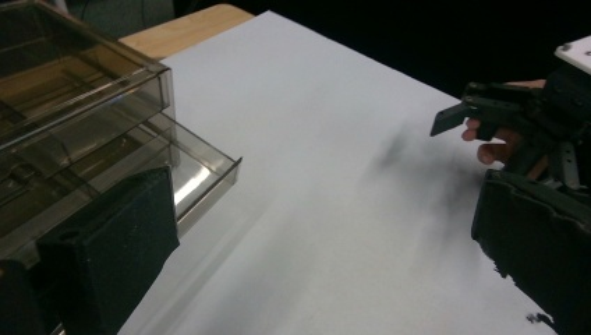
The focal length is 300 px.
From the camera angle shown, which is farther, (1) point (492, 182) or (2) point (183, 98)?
(2) point (183, 98)

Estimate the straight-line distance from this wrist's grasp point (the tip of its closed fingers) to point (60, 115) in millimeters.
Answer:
147

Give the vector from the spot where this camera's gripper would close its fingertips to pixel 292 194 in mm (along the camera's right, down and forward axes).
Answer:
(-13, 19, 182)

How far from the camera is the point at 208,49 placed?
1.402 feet

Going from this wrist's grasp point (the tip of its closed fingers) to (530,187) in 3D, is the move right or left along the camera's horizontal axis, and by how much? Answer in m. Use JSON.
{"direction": "right", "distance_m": 0.047}

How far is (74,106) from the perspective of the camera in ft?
0.54

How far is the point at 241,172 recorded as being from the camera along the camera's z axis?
299 mm

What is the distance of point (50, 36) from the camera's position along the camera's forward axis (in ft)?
0.78

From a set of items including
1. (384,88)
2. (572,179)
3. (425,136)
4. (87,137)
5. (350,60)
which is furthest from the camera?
(350,60)

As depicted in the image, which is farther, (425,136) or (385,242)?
(425,136)

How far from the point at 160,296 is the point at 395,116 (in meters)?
0.36

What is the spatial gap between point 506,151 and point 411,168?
4.12 inches

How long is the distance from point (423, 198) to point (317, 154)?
12.7 cm

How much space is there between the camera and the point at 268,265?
0.799ft

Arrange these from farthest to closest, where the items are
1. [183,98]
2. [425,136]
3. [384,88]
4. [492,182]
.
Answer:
[384,88]
[425,136]
[183,98]
[492,182]

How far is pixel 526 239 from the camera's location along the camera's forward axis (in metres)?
0.07

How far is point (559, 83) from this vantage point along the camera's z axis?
0.26 meters

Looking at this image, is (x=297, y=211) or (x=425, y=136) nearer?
(x=297, y=211)

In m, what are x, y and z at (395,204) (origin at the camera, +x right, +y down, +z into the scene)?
(0.105, 0.039, 0.318)

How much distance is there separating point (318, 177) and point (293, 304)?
0.13m

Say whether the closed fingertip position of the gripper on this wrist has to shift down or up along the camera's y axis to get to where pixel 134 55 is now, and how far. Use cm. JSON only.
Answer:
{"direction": "up", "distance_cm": 8.5}

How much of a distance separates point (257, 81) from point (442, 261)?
0.997 ft

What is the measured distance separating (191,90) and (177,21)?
209 millimetres

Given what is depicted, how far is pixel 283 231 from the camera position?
26.7 cm

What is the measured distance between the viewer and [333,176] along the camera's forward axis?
324 millimetres

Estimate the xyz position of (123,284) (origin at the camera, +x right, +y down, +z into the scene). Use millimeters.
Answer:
(-38, 25, 66)

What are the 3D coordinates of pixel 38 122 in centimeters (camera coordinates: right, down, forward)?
(-13.2, -2.3, 15.3)
